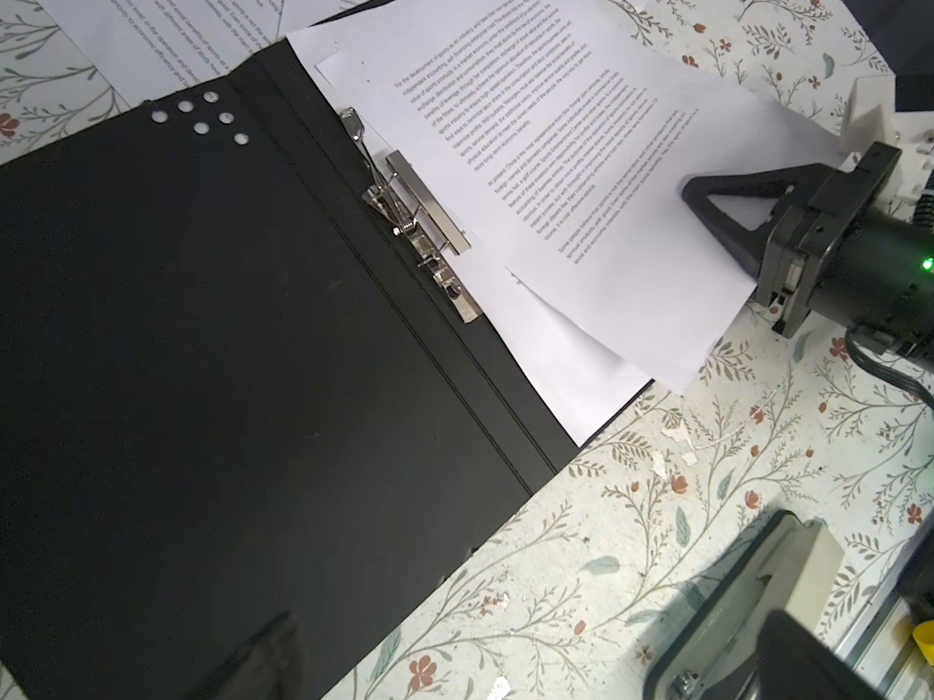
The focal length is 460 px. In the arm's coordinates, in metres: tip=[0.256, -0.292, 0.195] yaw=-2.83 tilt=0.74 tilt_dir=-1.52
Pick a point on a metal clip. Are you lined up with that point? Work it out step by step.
Metal clip: pixel (381, 197)
Going straight down, the gripper lands at: (452, 550)
Offset right in the picture ~ -0.051 m
Offset up in the picture ~ 0.197 m
Picture right, in the arm's axes = (cos(yaw), sin(yaw)) = (cos(-2.83), sin(-2.83)) = (-0.952, -0.307)
Picture up, in the arm's axes = (-sin(yaw), cos(yaw)) = (0.307, -0.952)
Move = offset right * picture right + offset up * picture up = -0.051 * (-0.952, -0.307) + 0.197 * (0.307, -0.952) = (0.109, -0.172) m
New position = tip + move = (0.256, -0.292) + (0.109, -0.172) = (0.365, -0.464) m
Length of the move = sqrt(0.109**2 + (-0.172)**2) = 0.204 m
Lined up (within 0.02 m)? 0.204 >= 0.02, so no
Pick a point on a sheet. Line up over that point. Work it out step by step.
Sheet: pixel (553, 129)
Going straight down, the gripper lands at: (452, 550)
Offset right in the picture ~ 0.064 m
Offset up in the picture ~ 0.269 m
Picture right, in the arm's axes = (cos(yaw), sin(yaw)) = (cos(-2.83), sin(-2.83)) = (-0.952, -0.307)
Picture up, in the arm's axes = (-sin(yaw), cos(yaw)) = (0.307, -0.952)
Move = offset right * picture right + offset up * picture up = 0.064 * (-0.952, -0.307) + 0.269 * (0.307, -0.952) = (0.022, -0.276) m
New position = tip + move = (0.256, -0.292) + (0.022, -0.276) = (0.278, -0.568) m
Length of the move = sqrt(0.022**2 + (-0.276)**2) = 0.277 m
Lined up before the move (within 0.02 m)? 0.277 >= 0.02, so no
